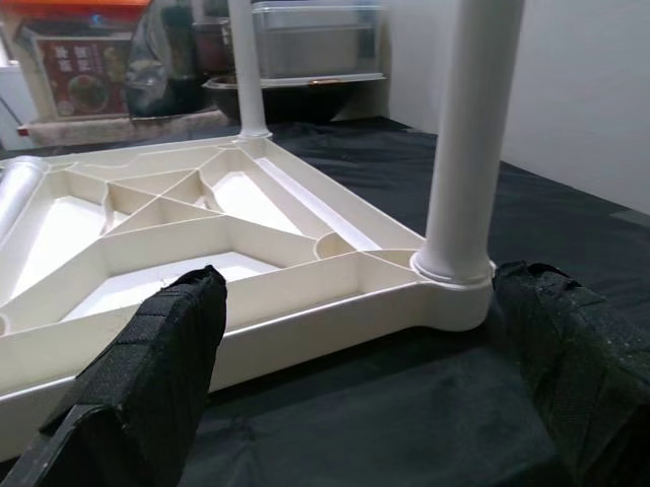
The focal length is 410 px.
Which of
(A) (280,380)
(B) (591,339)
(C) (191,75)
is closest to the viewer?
(B) (591,339)

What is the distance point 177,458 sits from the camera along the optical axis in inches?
2.83

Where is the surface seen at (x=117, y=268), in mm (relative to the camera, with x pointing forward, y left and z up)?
(294, 147, -22)

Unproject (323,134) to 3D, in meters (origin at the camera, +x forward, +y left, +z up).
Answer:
(0.745, -0.001, 0.187)

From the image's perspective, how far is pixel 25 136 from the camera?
961mm

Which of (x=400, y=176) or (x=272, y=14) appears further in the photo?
(x=272, y=14)

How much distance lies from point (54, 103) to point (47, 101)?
2.4 cm

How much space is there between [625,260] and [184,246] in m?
0.343

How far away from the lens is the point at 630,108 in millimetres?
445

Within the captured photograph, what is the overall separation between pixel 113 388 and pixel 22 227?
0.357 m

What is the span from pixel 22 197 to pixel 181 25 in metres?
0.798

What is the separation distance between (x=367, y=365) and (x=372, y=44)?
75.9 cm

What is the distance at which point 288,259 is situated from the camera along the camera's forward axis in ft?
0.989

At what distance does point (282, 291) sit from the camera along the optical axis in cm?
24.0

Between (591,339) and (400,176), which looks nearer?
(591,339)

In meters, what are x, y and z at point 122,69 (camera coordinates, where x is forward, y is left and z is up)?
(0.992, 0.485, 0.408)

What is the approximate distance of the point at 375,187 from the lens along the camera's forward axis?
0.482 meters

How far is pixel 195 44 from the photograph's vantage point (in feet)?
3.431

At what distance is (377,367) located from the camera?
0.709 feet

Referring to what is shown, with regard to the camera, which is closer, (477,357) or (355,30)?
(477,357)

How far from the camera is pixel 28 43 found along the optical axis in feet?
3.064

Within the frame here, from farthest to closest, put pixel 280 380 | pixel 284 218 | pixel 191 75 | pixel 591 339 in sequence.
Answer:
pixel 191 75 > pixel 284 218 > pixel 280 380 > pixel 591 339

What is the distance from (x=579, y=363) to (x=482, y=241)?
6.60 inches
